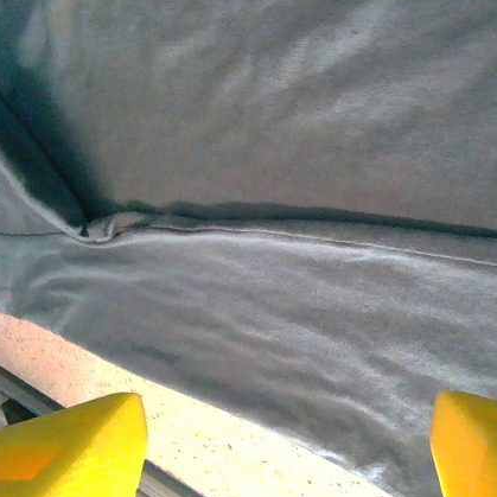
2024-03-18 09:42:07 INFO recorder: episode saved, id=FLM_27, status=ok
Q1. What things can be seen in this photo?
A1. A grey cloth, a pale speckled surface, a dark strip in the lower left corner and two yellow gripper fingers.

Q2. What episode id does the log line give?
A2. FLM_27

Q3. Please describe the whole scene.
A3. A soft grey cloth with a raised seam or fold running across it fills most of the view. Below it is a pale, speckled surface in bright light, with a dark strip at the lower left. Two yellow gripper fingers show at the bottom corners.

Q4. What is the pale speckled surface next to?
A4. The lower edge of the grey cloth

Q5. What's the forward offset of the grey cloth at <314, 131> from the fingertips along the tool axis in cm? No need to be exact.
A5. 12 cm

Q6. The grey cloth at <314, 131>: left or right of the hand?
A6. right

